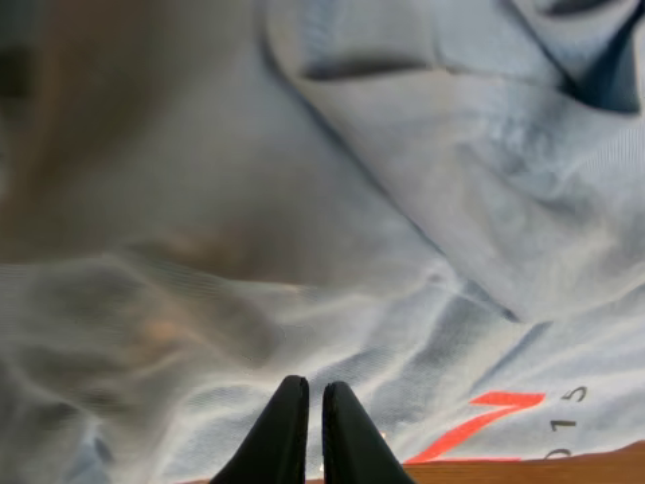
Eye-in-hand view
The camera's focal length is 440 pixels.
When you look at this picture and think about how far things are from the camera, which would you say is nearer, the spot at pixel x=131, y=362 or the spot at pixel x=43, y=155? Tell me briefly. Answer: The nearer one is the spot at pixel x=43, y=155.
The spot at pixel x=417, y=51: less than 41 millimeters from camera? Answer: No
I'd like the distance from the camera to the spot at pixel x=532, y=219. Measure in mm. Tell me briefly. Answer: Roughly 135 millimeters.
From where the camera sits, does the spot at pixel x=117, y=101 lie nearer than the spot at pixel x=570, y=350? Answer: Yes
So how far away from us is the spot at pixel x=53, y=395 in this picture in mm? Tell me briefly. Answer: That's 124 millimeters.
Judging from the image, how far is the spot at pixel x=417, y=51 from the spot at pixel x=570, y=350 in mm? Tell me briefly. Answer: Roughly 143 millimeters.
